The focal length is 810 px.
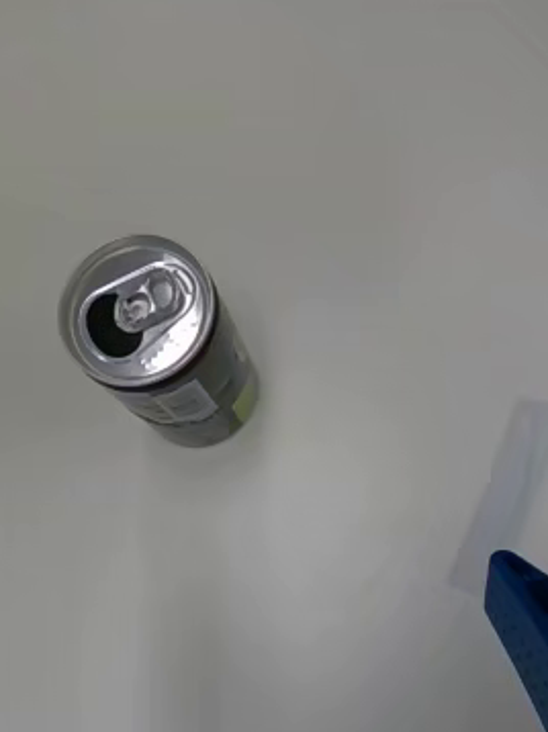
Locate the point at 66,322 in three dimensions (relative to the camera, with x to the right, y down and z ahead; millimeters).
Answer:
(-68, -14, 259)

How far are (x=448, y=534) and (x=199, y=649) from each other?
111 mm

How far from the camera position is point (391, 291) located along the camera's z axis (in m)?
0.359

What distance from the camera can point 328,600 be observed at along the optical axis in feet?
1.071

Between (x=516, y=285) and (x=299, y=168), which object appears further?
(x=299, y=168)

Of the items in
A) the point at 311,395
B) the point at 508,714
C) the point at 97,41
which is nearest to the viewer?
the point at 508,714

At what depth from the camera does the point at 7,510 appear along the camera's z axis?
0.352 m

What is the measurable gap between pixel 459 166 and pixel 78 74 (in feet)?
0.657

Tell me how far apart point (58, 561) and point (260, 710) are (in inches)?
4.12

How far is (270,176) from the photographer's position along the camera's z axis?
381mm

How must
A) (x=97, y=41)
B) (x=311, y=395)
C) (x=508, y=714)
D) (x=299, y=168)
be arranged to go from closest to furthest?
(x=508, y=714)
(x=311, y=395)
(x=299, y=168)
(x=97, y=41)

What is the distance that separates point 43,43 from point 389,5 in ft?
0.597

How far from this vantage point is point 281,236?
0.372 metres

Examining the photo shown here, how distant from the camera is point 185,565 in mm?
336

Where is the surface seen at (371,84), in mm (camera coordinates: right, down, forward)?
(46, -135, 389)

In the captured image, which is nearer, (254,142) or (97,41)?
(254,142)

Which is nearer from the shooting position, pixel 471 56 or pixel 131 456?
pixel 131 456

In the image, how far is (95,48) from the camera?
1.364 feet

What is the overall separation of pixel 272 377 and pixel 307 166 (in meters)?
0.104

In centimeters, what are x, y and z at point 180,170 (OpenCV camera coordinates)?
(-4.6, -9.5, 38.9)

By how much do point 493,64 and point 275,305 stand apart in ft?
0.507

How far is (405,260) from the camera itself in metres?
0.362

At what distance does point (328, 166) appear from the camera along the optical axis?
0.379 metres
